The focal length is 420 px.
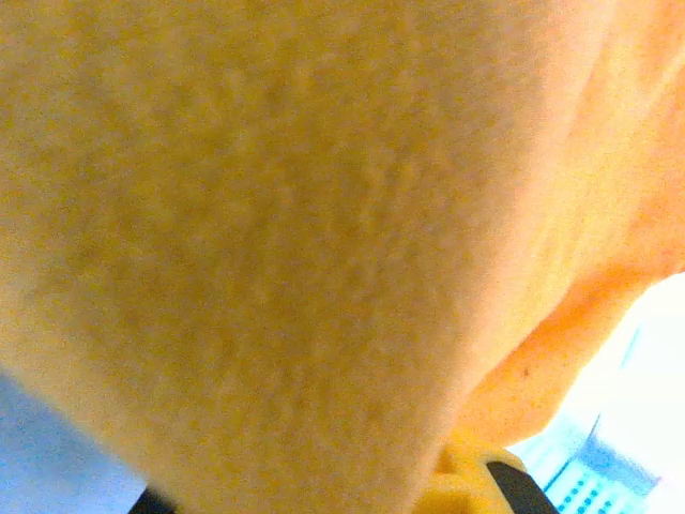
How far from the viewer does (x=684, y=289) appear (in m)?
0.37

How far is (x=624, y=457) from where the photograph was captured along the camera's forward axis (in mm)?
544

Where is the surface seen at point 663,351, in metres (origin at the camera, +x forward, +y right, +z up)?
(0.424, 0.334, -0.095)

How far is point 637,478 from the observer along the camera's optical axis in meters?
0.52

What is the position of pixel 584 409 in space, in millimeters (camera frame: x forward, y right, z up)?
(432, 258, -157)

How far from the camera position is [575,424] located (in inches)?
17.31

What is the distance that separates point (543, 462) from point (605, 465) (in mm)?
186

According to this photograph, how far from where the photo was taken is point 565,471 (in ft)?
1.68

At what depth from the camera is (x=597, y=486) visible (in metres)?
0.50

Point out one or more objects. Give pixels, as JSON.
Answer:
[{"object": "mustard-orange t-shirt", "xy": [268, 214]}]

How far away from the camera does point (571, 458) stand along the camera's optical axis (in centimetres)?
52.4

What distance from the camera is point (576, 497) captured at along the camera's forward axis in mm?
488
